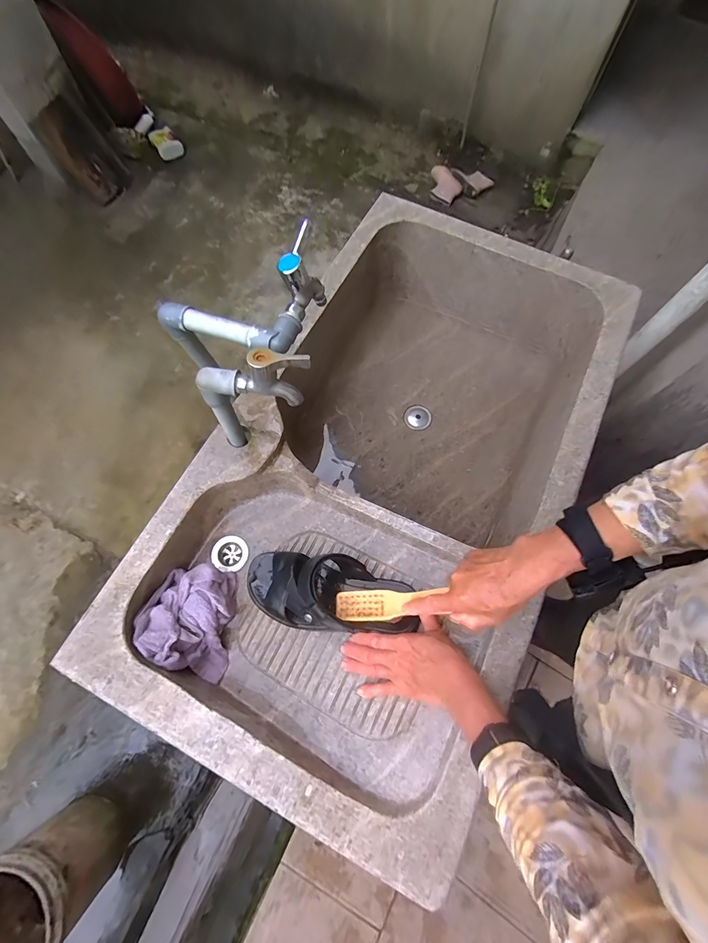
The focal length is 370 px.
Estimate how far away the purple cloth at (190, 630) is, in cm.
53.9
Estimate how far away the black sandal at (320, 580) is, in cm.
52.9
